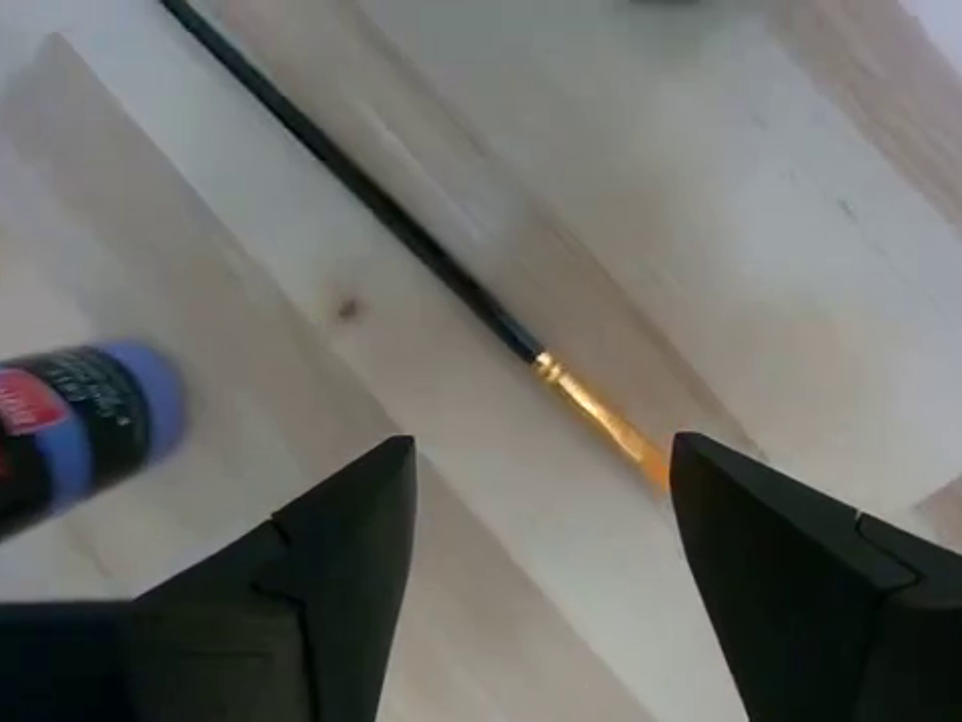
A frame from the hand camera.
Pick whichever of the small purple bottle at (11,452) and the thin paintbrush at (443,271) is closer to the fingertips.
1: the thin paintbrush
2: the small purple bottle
1
